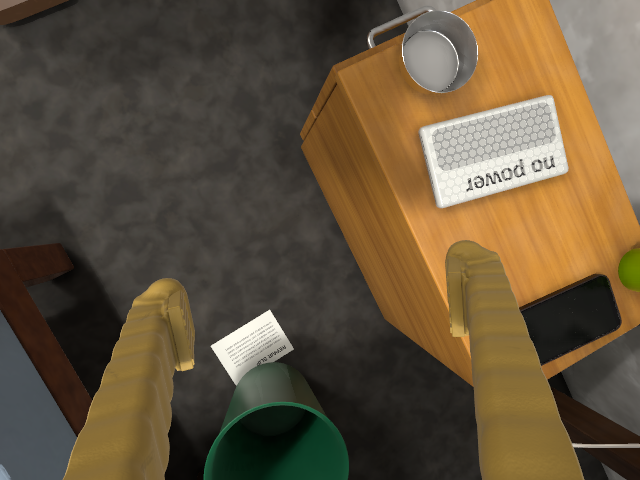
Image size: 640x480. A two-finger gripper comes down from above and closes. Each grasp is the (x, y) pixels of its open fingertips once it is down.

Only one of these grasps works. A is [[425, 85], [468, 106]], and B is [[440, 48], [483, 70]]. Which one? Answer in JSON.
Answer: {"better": "B", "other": "off_balance"}

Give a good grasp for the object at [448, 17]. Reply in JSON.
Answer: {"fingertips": [[438, 50], [476, 29]]}

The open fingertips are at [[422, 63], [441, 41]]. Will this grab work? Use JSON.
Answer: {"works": false, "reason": "misses"}

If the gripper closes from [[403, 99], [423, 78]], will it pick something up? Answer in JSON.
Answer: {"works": true}

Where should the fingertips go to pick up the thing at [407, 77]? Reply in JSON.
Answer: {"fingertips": [[399, 94], [418, 75]]}

